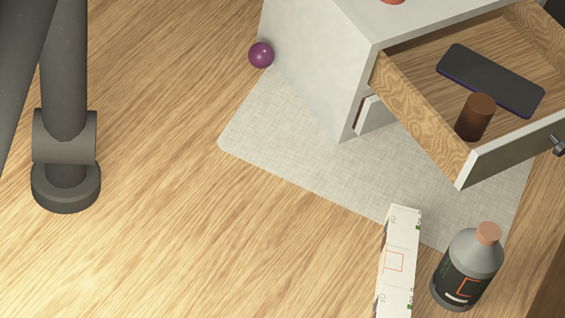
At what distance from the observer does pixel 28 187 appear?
1.219 metres

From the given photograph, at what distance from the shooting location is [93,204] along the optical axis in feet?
4.002

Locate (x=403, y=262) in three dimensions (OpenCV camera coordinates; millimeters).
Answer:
(161, 137, 1199)

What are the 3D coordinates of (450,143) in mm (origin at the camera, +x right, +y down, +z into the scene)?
(219, -20, 1175)

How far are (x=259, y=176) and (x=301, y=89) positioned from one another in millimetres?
177

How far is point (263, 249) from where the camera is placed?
1.221 m

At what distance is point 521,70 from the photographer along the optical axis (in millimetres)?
1361

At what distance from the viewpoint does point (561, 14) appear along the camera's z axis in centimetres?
173.9

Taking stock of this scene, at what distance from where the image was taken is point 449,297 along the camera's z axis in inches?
46.86

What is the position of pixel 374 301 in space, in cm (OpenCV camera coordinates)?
(12.2, 18.8, 118.7)

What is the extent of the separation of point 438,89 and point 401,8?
5.23 inches

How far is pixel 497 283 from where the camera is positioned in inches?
49.29

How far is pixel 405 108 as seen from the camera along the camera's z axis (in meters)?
1.232

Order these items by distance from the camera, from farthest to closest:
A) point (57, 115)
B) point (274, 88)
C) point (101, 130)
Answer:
point (274, 88) → point (101, 130) → point (57, 115)

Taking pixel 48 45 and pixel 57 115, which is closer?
pixel 48 45

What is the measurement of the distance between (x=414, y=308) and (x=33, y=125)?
0.547 meters

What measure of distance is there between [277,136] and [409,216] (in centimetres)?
23.9

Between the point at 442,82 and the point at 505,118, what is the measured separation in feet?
0.340

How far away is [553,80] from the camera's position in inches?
53.53

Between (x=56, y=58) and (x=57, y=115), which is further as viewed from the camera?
(x=57, y=115)

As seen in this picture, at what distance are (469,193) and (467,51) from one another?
21.3 centimetres

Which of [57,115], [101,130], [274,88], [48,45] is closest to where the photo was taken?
[48,45]
